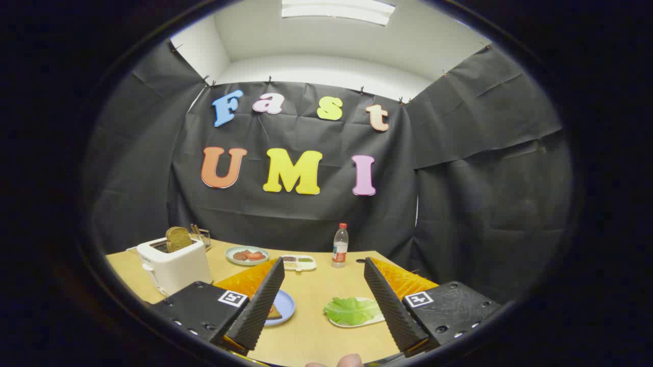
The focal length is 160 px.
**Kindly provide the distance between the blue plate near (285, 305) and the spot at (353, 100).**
It comes to 1469 mm.

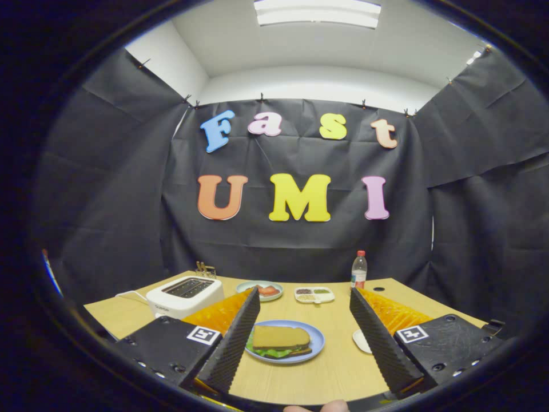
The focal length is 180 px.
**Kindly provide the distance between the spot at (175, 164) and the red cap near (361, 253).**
It comes to 1278 mm.

